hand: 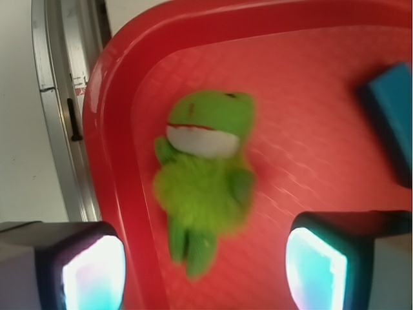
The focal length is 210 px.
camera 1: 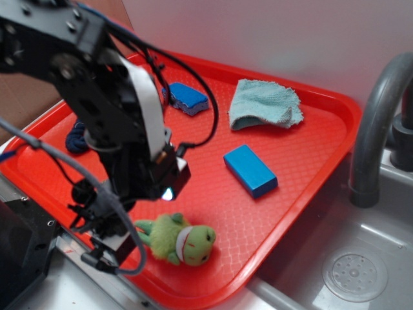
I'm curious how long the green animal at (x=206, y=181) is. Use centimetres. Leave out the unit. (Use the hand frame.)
7.6
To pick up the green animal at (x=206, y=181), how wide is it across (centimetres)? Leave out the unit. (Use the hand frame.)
4.1
